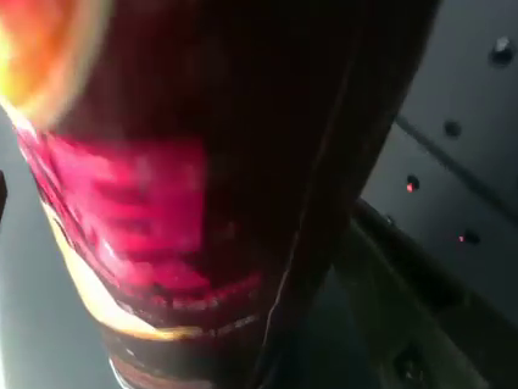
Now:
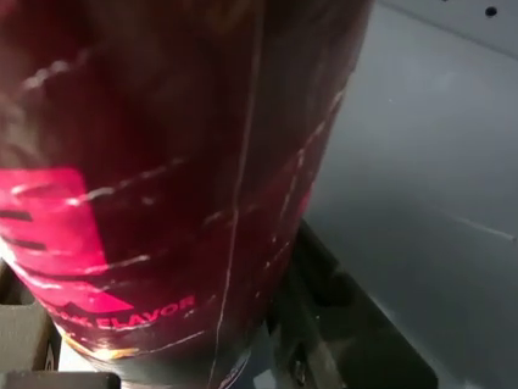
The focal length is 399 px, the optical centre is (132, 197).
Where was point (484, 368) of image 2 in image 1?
out of view
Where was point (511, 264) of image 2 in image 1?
out of view
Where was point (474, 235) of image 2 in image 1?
out of view
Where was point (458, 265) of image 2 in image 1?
out of view
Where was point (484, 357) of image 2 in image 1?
out of view
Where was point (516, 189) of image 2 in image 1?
out of view
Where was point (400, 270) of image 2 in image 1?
out of view
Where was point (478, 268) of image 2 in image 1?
out of view
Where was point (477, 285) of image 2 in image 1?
out of view
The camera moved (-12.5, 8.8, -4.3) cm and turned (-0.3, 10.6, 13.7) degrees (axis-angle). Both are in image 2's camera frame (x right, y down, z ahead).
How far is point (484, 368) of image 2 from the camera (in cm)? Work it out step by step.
Same point in image 1: out of view, so can't triangulate
Estimated depth ≈ 14.7 cm
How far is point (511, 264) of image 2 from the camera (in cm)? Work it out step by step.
Same point in image 1: out of view, so can't triangulate
Estimated depth ≈ 16.8 cm
